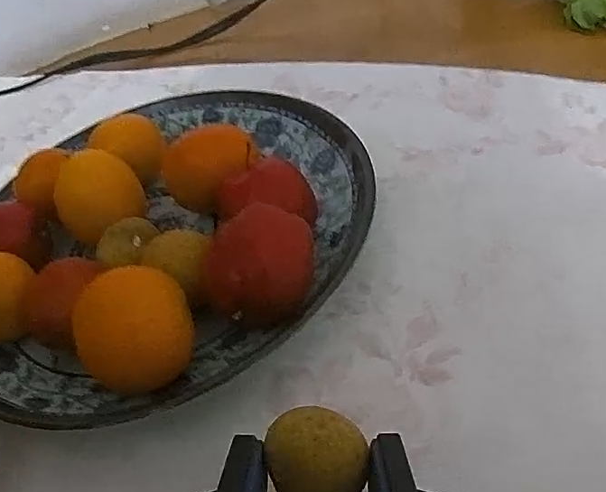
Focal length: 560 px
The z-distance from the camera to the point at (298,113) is 9 inches.
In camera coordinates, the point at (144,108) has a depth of 10 inches.
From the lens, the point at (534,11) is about 13 inches away.
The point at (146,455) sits 6 inches from the camera.
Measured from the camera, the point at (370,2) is 15 inches away.
